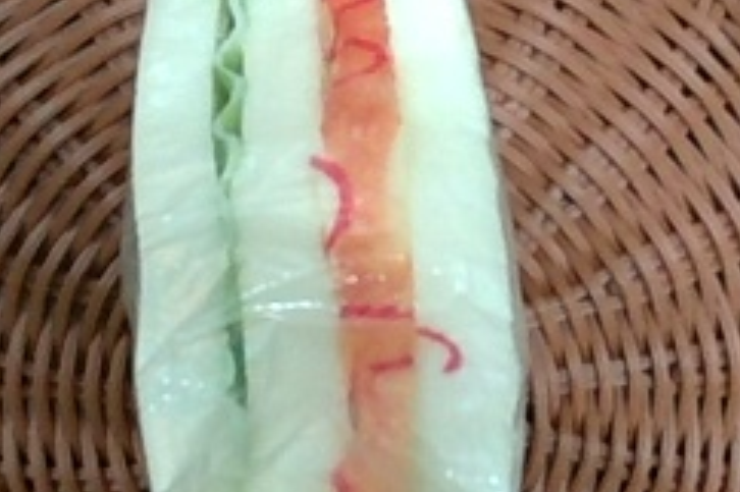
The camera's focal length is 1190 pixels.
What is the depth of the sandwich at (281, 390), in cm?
14.1
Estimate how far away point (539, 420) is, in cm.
22.7
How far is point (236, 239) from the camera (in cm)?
14.5
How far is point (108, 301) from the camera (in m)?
0.22
